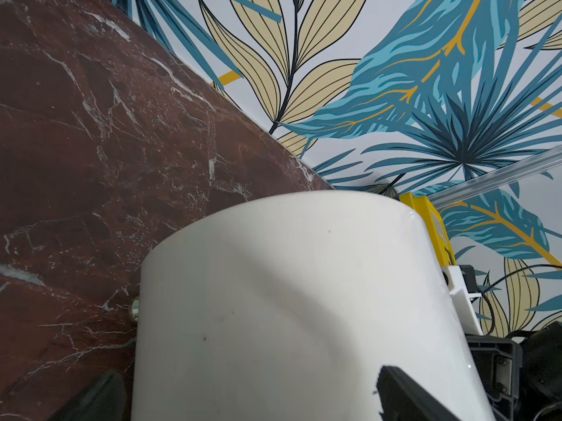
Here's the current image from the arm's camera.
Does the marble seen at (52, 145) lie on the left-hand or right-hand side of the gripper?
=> Left.
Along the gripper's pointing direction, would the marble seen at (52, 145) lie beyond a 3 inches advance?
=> Yes.
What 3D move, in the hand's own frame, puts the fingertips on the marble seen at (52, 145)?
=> 7.8 inches to the left, 1.4 inches up, 8.3 inches forward.
